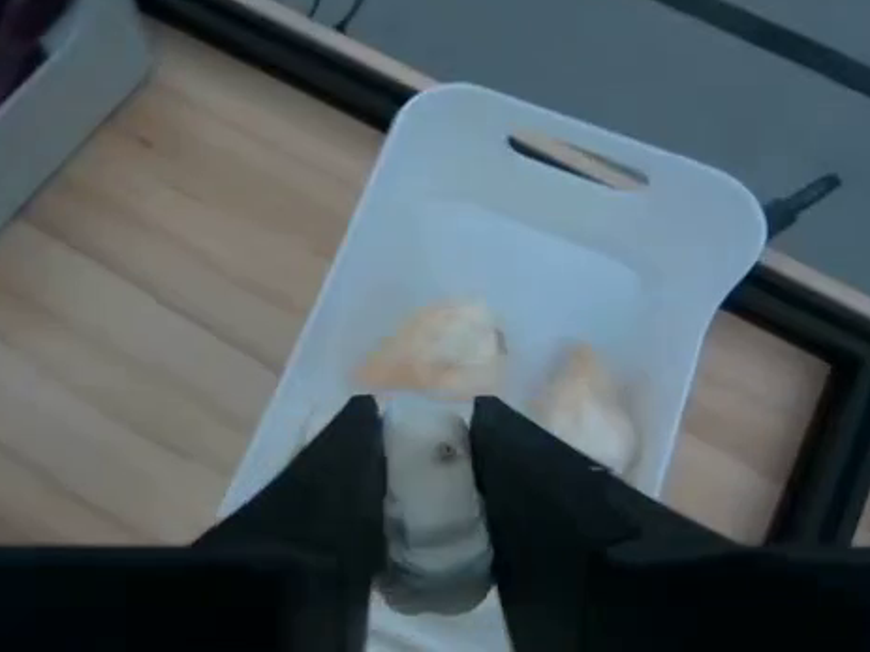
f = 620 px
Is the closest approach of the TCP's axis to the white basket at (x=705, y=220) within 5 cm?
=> no
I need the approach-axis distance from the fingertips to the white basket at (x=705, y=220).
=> Ignoring sideways offset, the white basket at (x=705, y=220) is ahead of the fingertips along the gripper's pointing direction by 13.2 cm.
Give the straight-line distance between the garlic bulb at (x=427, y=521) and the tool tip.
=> Distance from the claw tips to the garlic bulb at (x=427, y=521) is estimated at 2.1 cm.
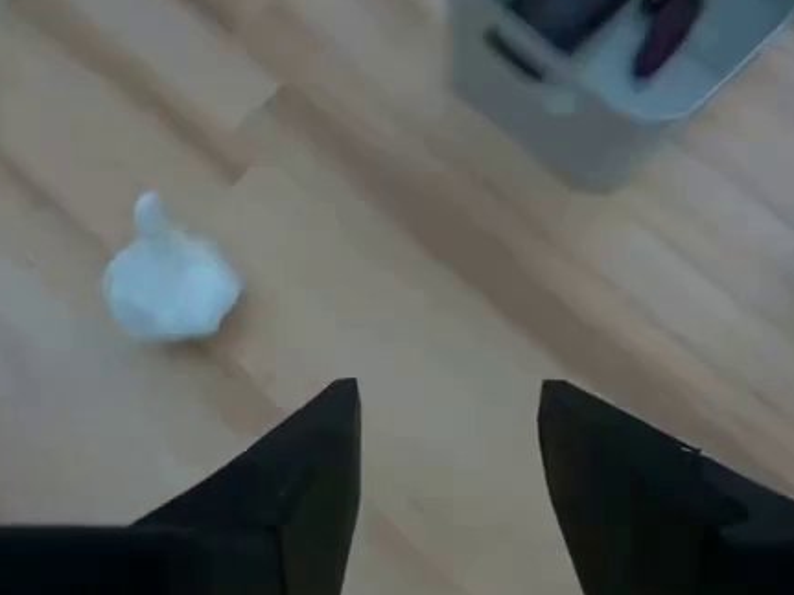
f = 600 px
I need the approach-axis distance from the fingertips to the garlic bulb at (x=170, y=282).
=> Ignoring sideways offset, the garlic bulb at (x=170, y=282) is ahead of the fingertips along the gripper's pointing direction by 16.0 cm.
